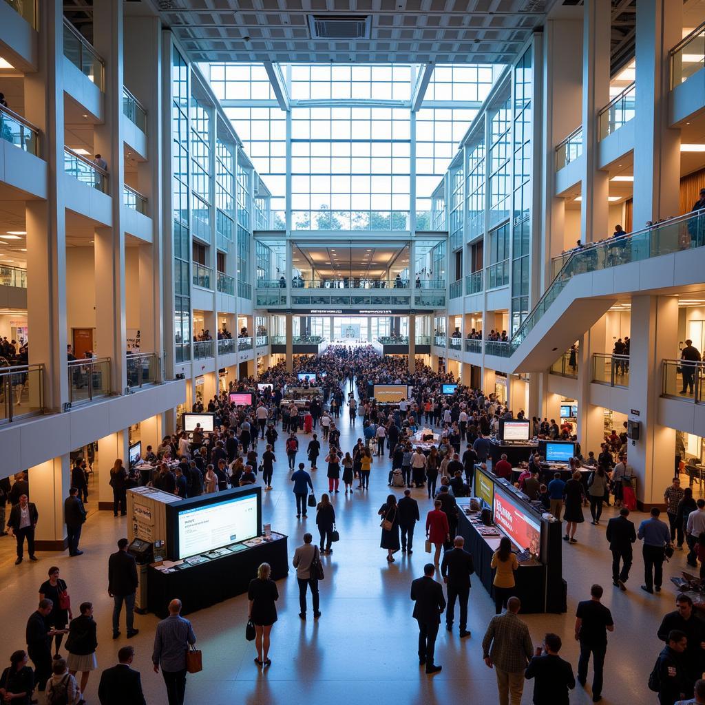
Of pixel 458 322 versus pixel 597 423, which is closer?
pixel 597 423

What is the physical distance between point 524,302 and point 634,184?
923 centimetres

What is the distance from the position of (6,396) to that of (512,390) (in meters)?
20.7

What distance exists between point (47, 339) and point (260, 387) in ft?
61.7

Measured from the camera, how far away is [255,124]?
46.8 meters

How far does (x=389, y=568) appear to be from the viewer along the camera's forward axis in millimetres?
10125

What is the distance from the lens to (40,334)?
38.3ft

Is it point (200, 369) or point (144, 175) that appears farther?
point (200, 369)

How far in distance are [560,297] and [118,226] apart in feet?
42.8

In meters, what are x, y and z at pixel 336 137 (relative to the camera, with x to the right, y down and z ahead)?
(-1.30, -17.32, 45.56)

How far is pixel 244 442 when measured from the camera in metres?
19.6

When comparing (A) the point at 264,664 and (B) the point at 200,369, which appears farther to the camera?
(B) the point at 200,369

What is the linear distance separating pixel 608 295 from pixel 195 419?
13.1m

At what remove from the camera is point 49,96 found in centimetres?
1170

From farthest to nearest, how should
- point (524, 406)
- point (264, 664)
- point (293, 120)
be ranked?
point (293, 120), point (524, 406), point (264, 664)

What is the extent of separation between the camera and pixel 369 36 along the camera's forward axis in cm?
2209

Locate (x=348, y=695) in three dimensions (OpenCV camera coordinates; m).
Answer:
(-0.05, 3.88, 6.41)

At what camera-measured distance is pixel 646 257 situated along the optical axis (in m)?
12.9

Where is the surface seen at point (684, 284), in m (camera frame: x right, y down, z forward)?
(6.74, -1.38, 11.51)

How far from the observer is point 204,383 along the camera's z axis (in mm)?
28203

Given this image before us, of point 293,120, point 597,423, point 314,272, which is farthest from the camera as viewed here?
point 314,272

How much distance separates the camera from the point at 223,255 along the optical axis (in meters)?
33.8

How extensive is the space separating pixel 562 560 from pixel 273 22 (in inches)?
810
